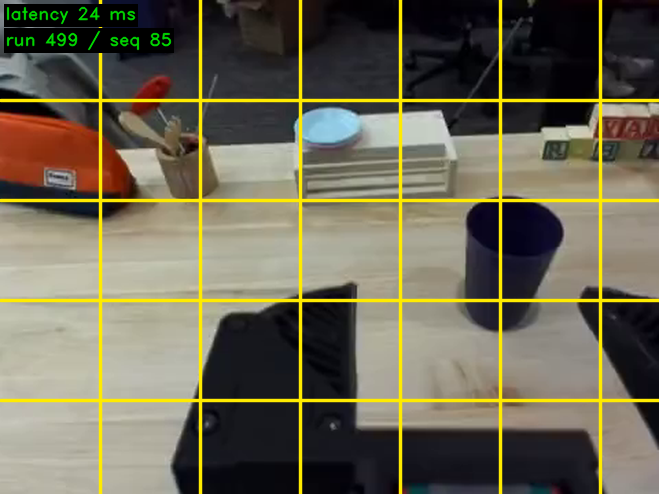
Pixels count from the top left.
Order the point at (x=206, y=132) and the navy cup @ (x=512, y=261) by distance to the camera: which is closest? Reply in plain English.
Comparing how far the point at (x=206, y=132) and the navy cup @ (x=512, y=261) are from the camera, the nearer is the navy cup @ (x=512, y=261).
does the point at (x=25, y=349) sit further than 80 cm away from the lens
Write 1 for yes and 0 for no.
0
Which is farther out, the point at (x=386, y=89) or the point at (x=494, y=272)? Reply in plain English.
Between the point at (x=386, y=89) and the point at (x=494, y=272), the more distant from the lens is the point at (x=386, y=89).
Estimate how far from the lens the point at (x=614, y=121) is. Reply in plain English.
The distance from the camera to the point at (x=614, y=121) is 58.4 cm.
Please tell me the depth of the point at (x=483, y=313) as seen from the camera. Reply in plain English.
The range from the camera to the point at (x=483, y=313) is 42.8 cm.
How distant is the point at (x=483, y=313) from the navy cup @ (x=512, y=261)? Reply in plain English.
distance from the navy cup @ (x=512, y=261) to the point at (x=483, y=313) is roughly 8.0 cm
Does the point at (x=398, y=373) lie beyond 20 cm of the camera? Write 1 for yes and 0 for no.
1
